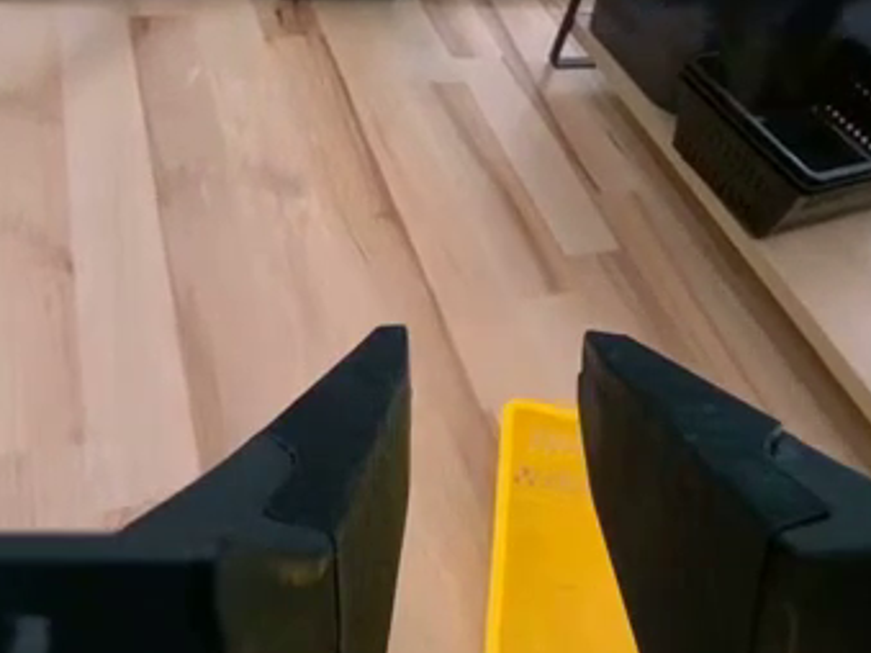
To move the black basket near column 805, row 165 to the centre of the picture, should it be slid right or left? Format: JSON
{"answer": "left"}
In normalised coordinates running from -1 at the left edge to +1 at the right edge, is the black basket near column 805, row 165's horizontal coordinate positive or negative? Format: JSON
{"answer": "positive"}
